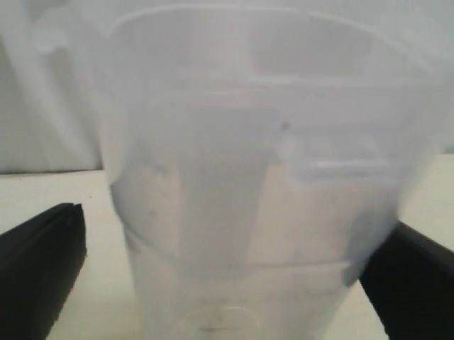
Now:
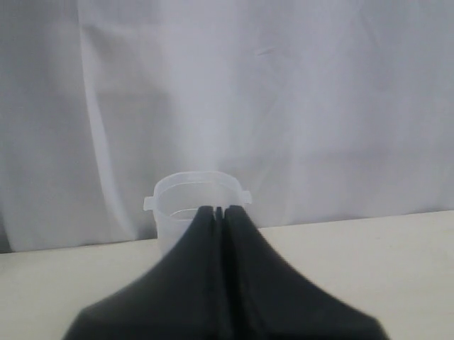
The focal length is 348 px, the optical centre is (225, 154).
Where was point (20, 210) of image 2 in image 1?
out of view
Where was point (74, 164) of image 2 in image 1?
out of view
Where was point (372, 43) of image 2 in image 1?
out of view
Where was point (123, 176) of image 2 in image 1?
[58, 39]
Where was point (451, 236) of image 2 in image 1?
out of view
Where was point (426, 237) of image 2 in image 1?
out of view
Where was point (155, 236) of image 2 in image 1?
[129, 166]
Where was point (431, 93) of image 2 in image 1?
out of view
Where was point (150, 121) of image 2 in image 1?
out of view
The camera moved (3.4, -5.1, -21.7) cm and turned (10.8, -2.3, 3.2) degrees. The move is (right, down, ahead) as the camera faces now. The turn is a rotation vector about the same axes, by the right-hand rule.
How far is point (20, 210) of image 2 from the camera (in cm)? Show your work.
Same point in image 1: out of view, so can't triangulate
Depth ≈ 44.9 cm
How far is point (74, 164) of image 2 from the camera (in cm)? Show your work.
Same point in image 1: out of view, so can't triangulate
Depth ≈ 42.5 cm
